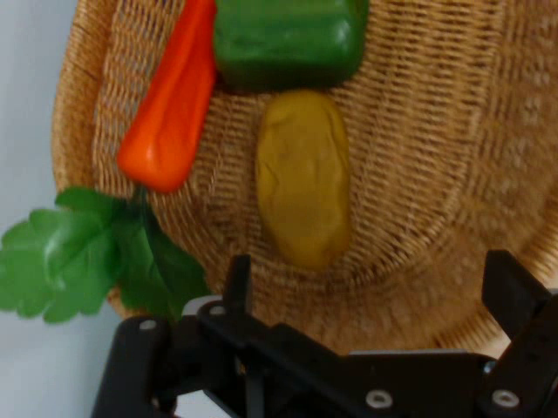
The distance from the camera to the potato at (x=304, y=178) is twenty-six centimetres.
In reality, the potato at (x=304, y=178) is five centimetres wide.
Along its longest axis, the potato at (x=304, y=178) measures nine centimetres.
